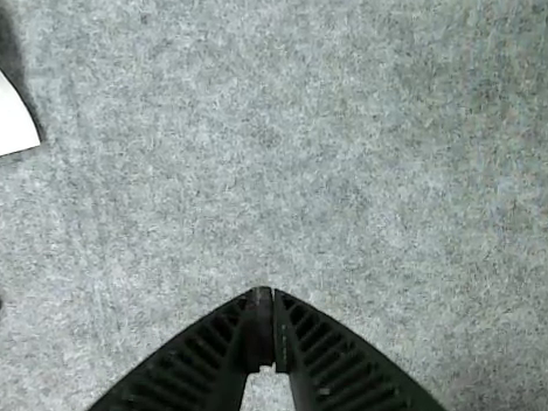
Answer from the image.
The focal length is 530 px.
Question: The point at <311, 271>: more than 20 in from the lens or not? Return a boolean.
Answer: false

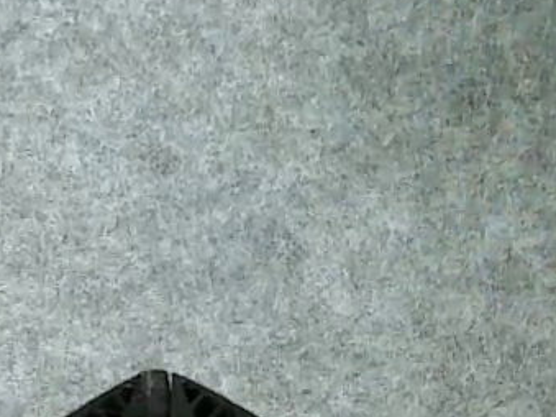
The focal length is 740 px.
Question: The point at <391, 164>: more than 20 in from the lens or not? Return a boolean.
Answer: false

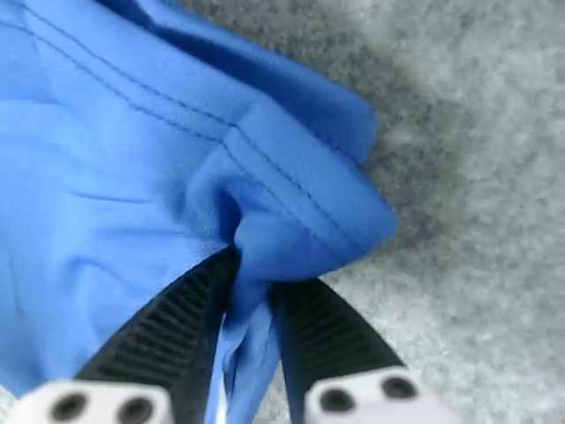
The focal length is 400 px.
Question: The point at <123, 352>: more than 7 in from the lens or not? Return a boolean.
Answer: false

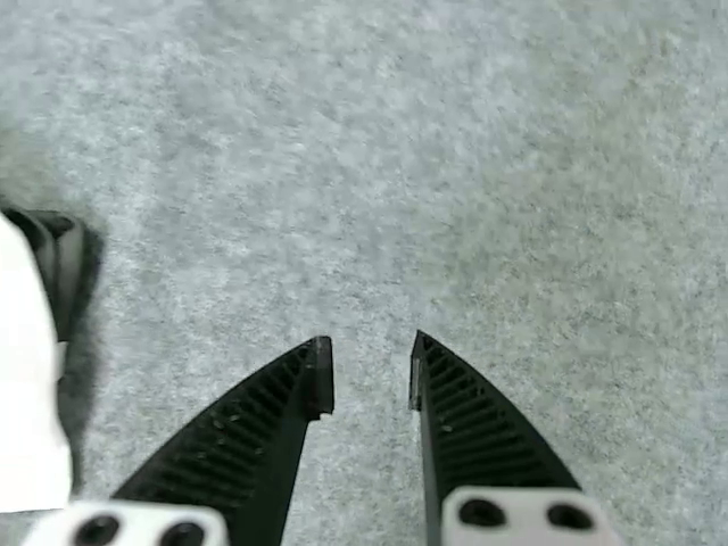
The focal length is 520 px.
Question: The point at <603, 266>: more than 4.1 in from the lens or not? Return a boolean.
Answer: true

